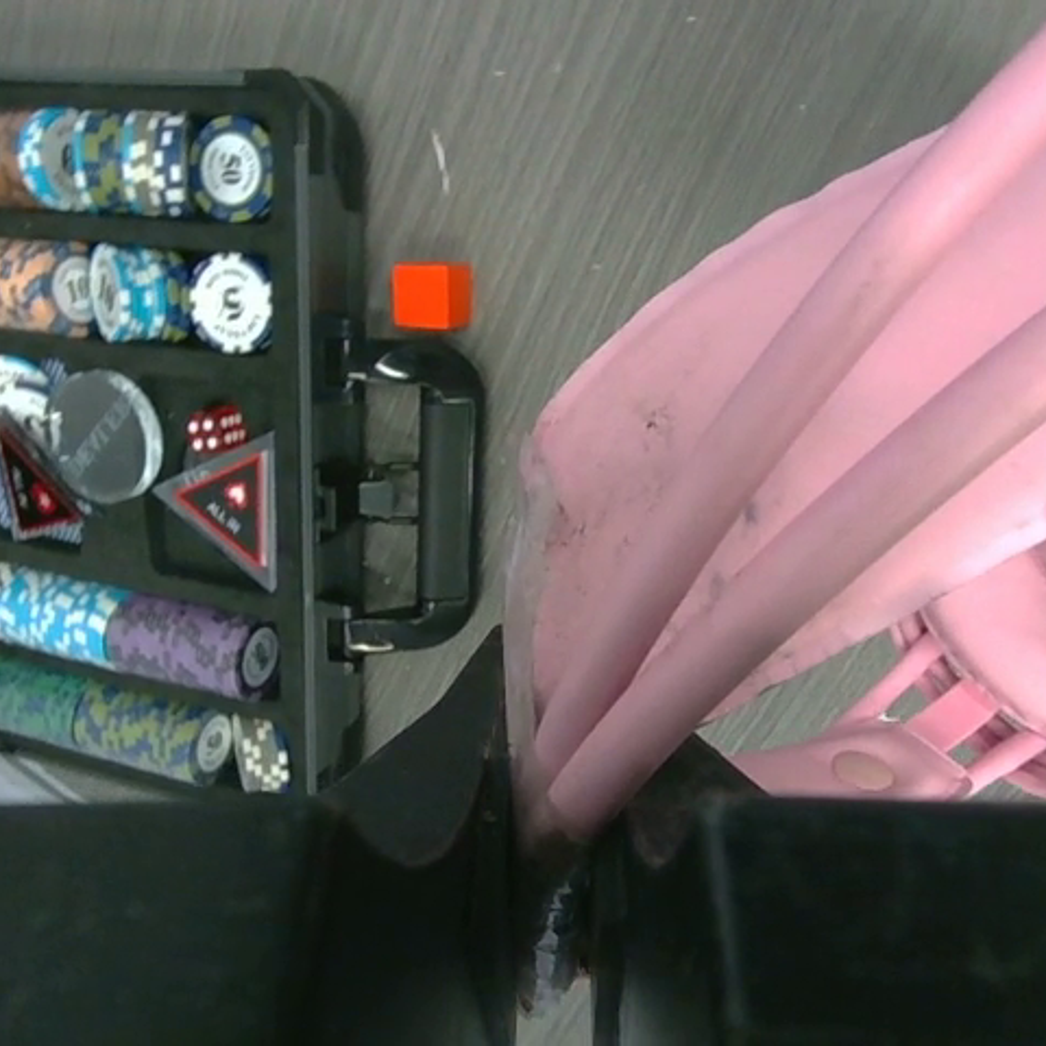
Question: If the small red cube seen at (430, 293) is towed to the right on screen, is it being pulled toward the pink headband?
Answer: Yes

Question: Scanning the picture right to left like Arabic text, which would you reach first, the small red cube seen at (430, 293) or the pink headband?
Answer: The pink headband

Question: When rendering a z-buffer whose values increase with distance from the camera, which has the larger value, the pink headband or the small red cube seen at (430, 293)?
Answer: The small red cube

